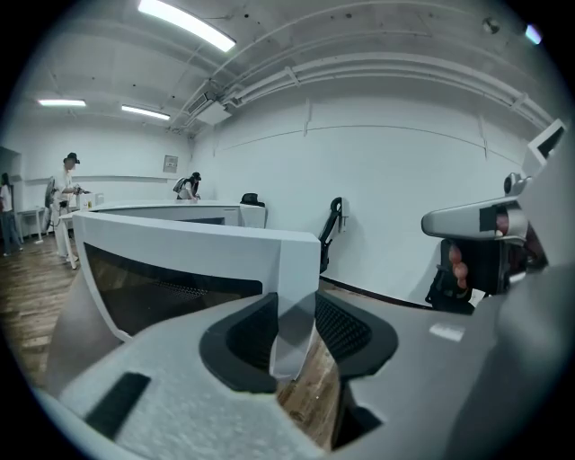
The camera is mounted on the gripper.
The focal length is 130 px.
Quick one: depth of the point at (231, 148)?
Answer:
106.3 inches
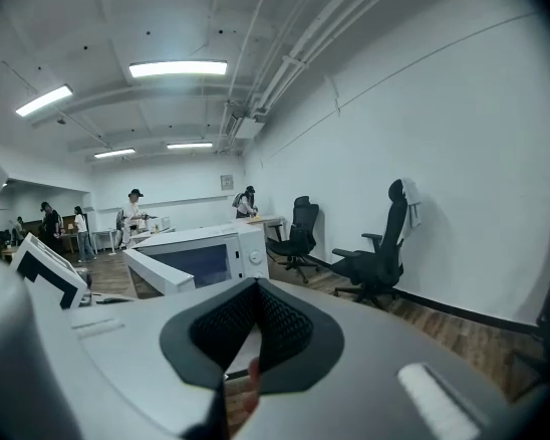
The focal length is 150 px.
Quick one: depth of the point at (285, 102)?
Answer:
98.1 inches
